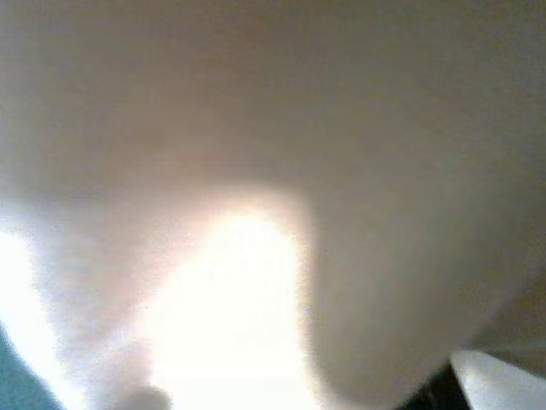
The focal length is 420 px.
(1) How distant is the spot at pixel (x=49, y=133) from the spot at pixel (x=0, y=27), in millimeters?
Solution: about 27 millimeters
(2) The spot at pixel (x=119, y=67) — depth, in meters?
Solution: about 0.109 meters
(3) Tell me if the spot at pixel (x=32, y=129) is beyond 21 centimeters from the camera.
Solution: no
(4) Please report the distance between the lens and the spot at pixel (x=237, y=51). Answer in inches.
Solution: about 3.4 inches
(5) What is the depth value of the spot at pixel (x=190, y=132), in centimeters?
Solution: about 9.1 centimeters
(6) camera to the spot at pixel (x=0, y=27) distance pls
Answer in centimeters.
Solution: about 9.7 centimeters
